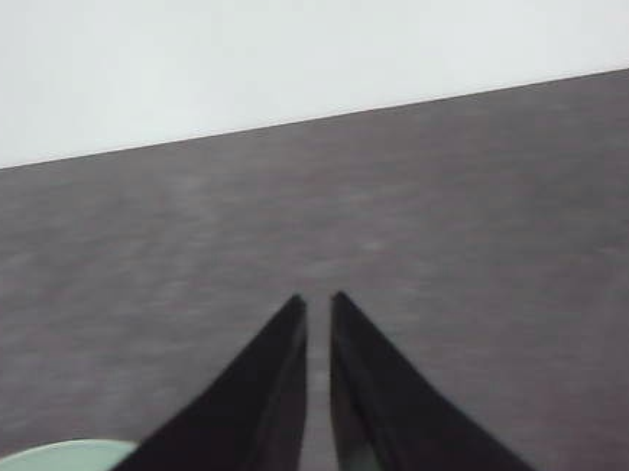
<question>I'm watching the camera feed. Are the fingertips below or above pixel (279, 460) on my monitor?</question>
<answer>The fingertips appear above pixel (279, 460) in the photo.</answer>
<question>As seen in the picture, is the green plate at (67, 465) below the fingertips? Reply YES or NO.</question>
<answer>YES.</answer>
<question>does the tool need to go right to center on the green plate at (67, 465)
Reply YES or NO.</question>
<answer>NO.</answer>
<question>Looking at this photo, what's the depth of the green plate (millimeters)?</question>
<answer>Estimated at 345 mm.</answer>
